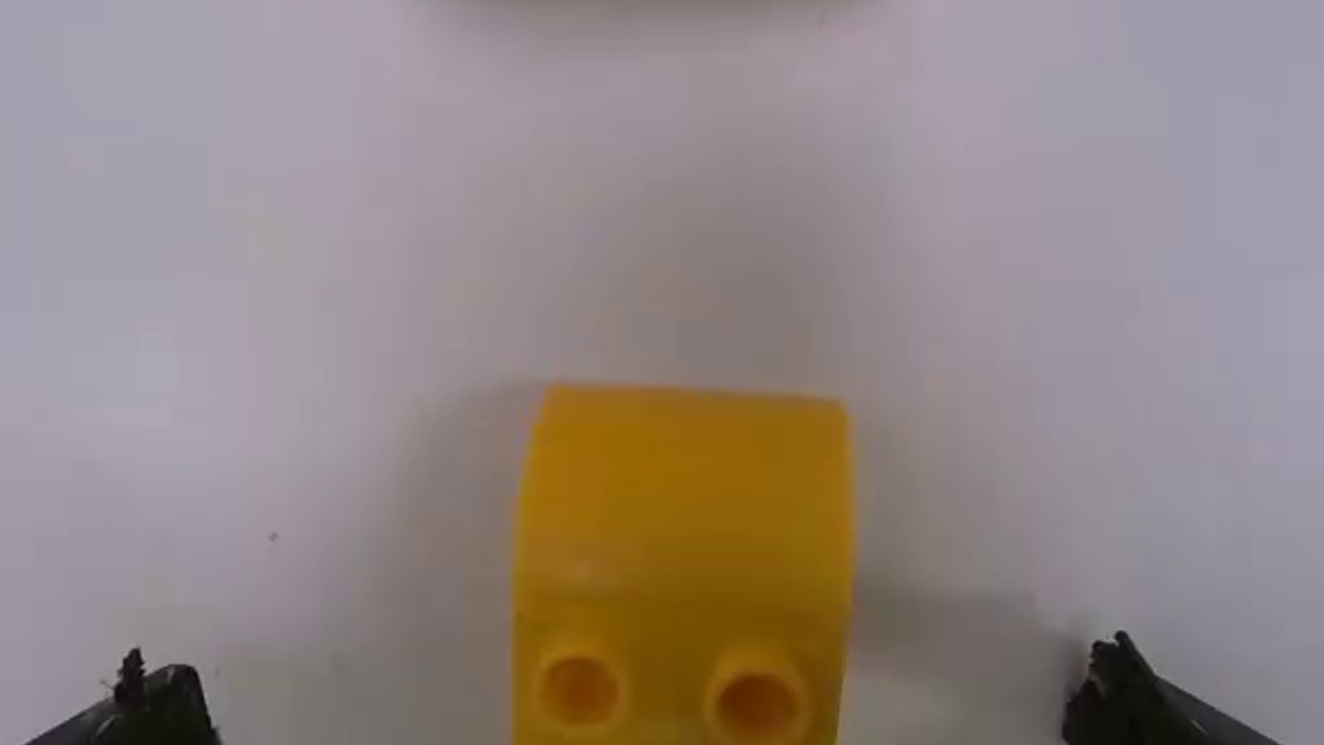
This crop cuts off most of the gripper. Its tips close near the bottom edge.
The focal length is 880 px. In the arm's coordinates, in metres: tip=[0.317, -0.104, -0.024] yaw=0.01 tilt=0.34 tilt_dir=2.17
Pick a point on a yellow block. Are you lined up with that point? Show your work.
Yellow block: pixel (685, 633)
Where the gripper would land: (629, 714)
Error right in the picture ≈ 0.007 m
Error up in the picture ≈ 0.016 m
Picture right, in the arm's axes = (cos(yaw), sin(yaw)) = (cos(0.01), sin(0.01)) = (1.000, 0.010)
Picture up, in the arm's axes = (-sin(yaw), cos(yaw)) = (-0.010, 1.000)
Move = error right · picture right + error up · picture up = 0.007 · (1.000, 0.010) + 0.016 · (-0.010, 1.000) = (0.007, 0.016) m
Goal = tip + move = (0.317, -0.104) + (0.007, 0.016) = (0.324, -0.088) m
Distance to move = √(0.007² + 0.016²) = 0.017 m
Lined up (within 0.02 m)? 0.017 < 0.02, so yes
